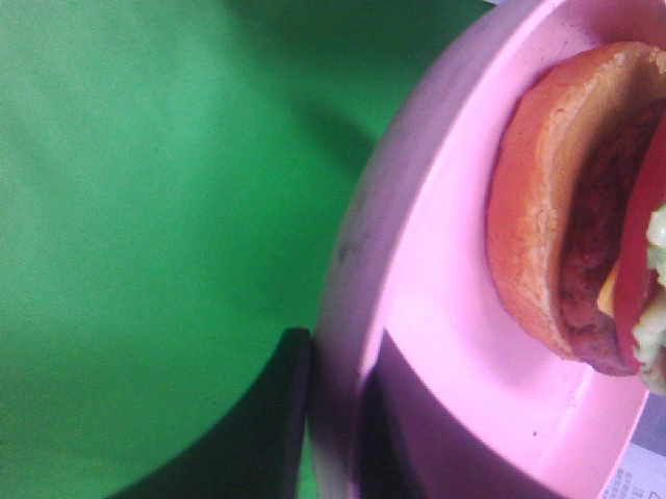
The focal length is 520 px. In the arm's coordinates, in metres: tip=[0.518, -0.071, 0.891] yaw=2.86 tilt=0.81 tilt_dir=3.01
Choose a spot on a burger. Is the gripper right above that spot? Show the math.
Burger: pixel (577, 226)
Spot straight below the gripper: (92, 251)
Error right in the image ≈ 0.069 m
Error up in the image ≈ 0.026 m
Image right, in the arm's axes = (cos(yaw), sin(yaw)) = (cos(2.86), sin(2.86)) = (-0.961, 0.278)
Image up, in the arm's axes = (-sin(yaw), cos(yaw)) = (-0.278, -0.961)
Move = error right × image right + error up × image up = 0.069 × (-0.961, 0.278) + 0.026 × (-0.278, -0.961) = (-0.074, -0.006) m
Goal = tip + move = (0.518, -0.071) + (-0.074, -0.006) = (0.444, -0.077) m
Distance to move = √((-0.074)² + (-0.006)²) = 0.074 m
Lined up (within 0.02 m)? 0.074 ≥ 0.02, so no
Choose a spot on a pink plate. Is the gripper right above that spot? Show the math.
Pink plate: pixel (452, 114)
Spot straight below the gripper: (92, 251)
Error right in the image ≈ 0.002 m
Error up in the image ≈ 0.058 m
Image right, in the arm's axes = (cos(yaw), sin(yaw)) = (cos(2.86), sin(2.86)) = (-0.961, 0.278)
Image up, in the arm's axes = (-sin(yaw), cos(yaw)) = (-0.278, -0.961)
Move = error right × image right + error up × image up = 0.002 × (-0.961, 0.278) + 0.058 × (-0.278, -0.961) = (-0.018, -0.055) m
Goal = tip + move = (0.518, -0.071) + (-0.018, -0.055) = (0.500, -0.126) m
Distance to move = √((-0.018)² + (-0.055)²) = 0.058 m
Lined up (within 0.02 m)? 0.058 ≥ 0.02, so no
